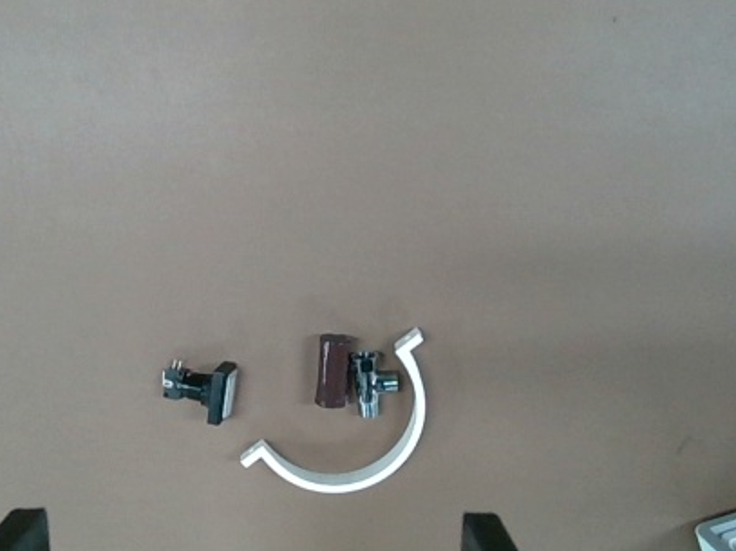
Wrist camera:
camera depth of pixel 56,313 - 60.8 centimetres
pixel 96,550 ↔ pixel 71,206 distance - 33.1 centimetres
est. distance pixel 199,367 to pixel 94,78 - 26.8 centimetres
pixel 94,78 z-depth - 57.7 centimetres
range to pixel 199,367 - 62.5 centimetres
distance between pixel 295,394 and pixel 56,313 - 22.9 centimetres
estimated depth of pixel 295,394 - 63.5 centimetres
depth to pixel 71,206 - 59.3 centimetres
